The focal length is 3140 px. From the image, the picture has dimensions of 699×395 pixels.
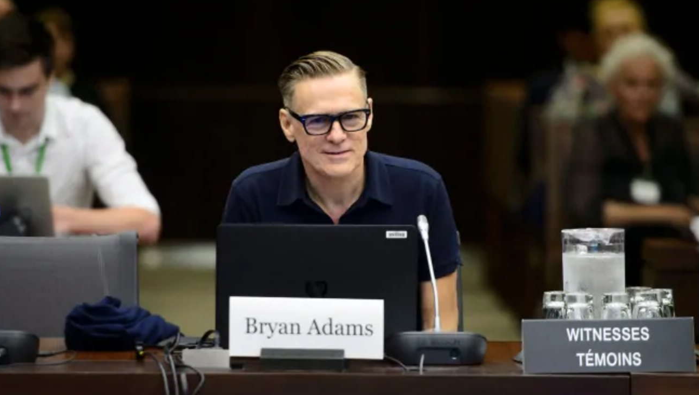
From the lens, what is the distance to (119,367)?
5986 mm

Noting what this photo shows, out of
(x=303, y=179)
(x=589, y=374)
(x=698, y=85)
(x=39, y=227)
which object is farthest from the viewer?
(x=698, y=85)

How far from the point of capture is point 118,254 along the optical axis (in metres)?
7.66

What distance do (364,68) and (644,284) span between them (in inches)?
415

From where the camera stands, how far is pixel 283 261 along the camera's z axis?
621 centimetres

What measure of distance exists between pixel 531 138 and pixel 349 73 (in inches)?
383

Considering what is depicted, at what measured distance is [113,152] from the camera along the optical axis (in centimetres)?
1007

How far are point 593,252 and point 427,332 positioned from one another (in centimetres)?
42

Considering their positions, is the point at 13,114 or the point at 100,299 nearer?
the point at 100,299

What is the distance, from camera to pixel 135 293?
25.2 ft

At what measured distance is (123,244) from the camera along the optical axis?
302 inches

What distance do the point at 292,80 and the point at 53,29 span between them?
7896mm

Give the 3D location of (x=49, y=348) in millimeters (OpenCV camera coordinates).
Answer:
(-629, 318, 6590)

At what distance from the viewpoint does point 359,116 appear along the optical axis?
6.99 m

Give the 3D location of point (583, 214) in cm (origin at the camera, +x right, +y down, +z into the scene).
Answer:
(90, 6, 1212)

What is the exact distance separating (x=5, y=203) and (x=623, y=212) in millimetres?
3826

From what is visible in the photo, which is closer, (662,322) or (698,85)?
(662,322)

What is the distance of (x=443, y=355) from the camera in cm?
604

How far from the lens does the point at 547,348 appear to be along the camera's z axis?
5.73 meters

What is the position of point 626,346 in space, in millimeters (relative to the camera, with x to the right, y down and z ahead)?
(504, 270, 5718)

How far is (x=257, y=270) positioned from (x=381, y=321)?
41 cm

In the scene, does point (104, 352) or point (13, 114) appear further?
point (13, 114)

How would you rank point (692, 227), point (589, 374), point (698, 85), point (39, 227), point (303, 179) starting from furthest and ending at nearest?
1. point (698, 85)
2. point (692, 227)
3. point (39, 227)
4. point (303, 179)
5. point (589, 374)
